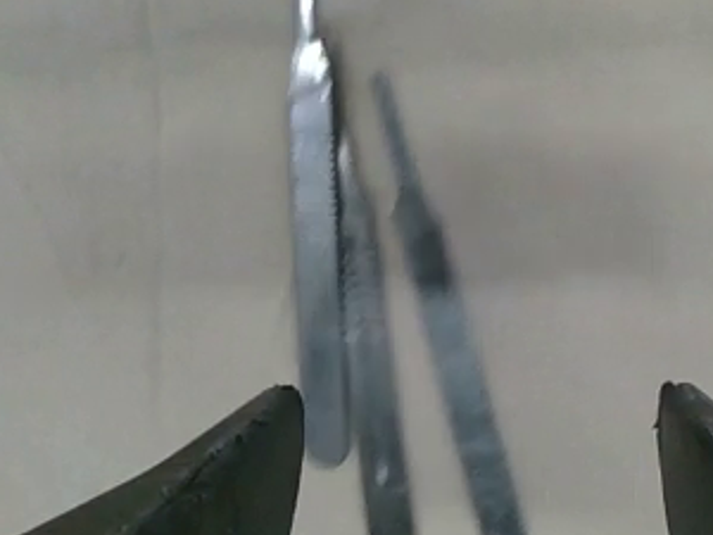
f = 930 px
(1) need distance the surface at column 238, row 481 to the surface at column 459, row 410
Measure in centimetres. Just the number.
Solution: 10
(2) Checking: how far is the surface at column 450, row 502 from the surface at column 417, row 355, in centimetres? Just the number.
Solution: 4
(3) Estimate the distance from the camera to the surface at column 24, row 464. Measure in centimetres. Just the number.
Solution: 24
